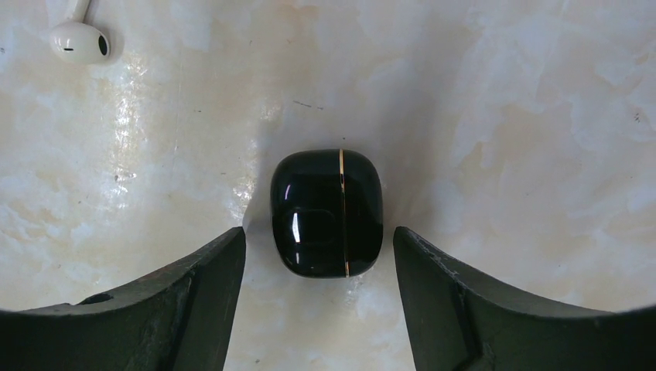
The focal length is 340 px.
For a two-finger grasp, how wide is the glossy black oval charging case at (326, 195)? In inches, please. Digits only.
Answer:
1.7
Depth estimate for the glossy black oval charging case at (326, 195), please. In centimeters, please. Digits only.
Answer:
12.5
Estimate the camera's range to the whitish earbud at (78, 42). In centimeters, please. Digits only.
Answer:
12.5
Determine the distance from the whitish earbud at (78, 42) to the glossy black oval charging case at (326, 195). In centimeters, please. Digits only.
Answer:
11.0
